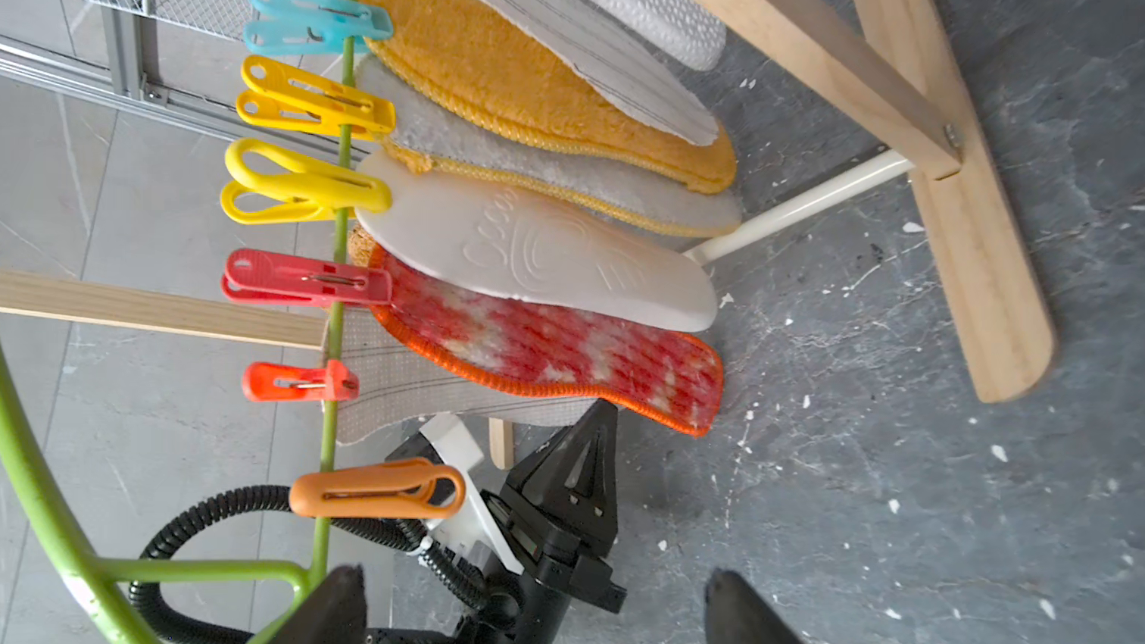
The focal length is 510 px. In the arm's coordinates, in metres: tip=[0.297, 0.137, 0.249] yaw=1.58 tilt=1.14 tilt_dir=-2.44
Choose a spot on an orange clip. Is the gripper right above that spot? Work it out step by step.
Orange clip: at (372, 492)
Going straight down, the gripper lands at: (981, 530)
Offset right in the picture ≈ -0.088 m
Offset up in the picture ≈ 0.015 m
Picture right, in the arm's axes = (cos(yaw), sin(yaw)) = (cos(1.58), sin(1.58)) = (-0.009, 1.000)
Picture up, in the arm's axes = (-sin(yaw), cos(yaw)) = (-1.000, -0.009)
Move = offset right × picture right + offset up × picture up = -0.088 × (-0.009, 1.000) + 0.015 × (-1.000, -0.009) = (-0.014, -0.088) m
Goal = tip + move = (0.297, 0.137) + (-0.014, -0.088) = (0.283, 0.049) m
Length of the move = √((-0.014)² + (-0.088)²) = 0.089 m
Lined up (within 0.02 m)? 0.089 ≥ 0.02, so no
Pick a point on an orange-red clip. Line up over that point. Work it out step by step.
Orange-red clip: at (302, 390)
Going straight down, the gripper lands at: (981, 530)
Offset right in the picture ≈ -0.091 m
Offset up in the picture ≈ 0.044 m
Picture right, in the arm's axes = (cos(yaw), sin(yaw)) = (cos(1.58), sin(1.58)) = (-0.009, 1.000)
Picture up, in the arm's axes = (-sin(yaw), cos(yaw)) = (-1.000, -0.009)
Move = offset right × picture right + offset up × picture up = -0.091 × (-0.009, 1.000) + 0.044 × (-1.000, -0.009) = (-0.043, -0.091) m
Goal = tip + move = (0.297, 0.137) + (-0.043, -0.091) = (0.254, 0.046) m
Length of the move = √((-0.043)² + (-0.091)²) = 0.101 m
Lined up to begin with (within 0.02 m)? 0.101 ≥ 0.02, so no
